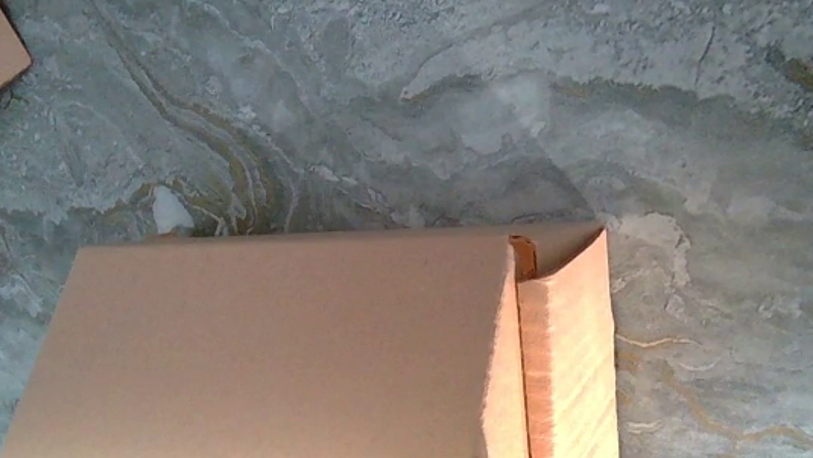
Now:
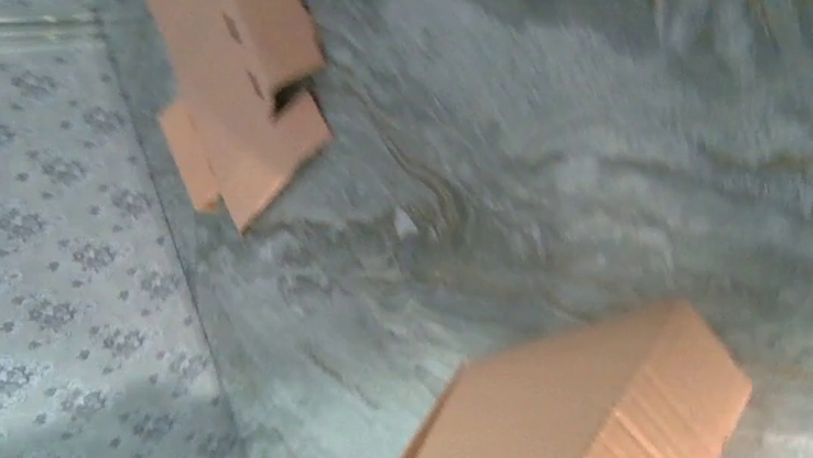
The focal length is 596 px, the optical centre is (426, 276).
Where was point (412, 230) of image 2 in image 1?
[183, 221]
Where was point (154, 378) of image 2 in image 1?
out of view
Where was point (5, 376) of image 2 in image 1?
out of view
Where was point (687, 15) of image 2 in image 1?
out of view
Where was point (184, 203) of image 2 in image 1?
out of view
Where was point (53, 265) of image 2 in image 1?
out of view
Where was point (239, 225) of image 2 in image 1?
out of view
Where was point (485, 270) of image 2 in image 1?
hidden
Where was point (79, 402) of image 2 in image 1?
out of view
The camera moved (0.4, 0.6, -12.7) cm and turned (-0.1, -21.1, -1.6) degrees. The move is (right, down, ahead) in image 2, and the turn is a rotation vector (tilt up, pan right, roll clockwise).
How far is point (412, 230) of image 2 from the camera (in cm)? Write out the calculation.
In image 1: (183, 221)
Lens distortion: small
Without the rotation = (183, 221) rotated by (0.1, 21.1, 1.6) degrees = (416, 221)
Disparity in y = 221 − 230 = -9 px, too small to triangulate
Depth by eye ≈ 35.4 cm
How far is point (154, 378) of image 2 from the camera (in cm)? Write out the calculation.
In image 1: out of view, so can't triangulate
Depth by eye ≈ 77.4 cm
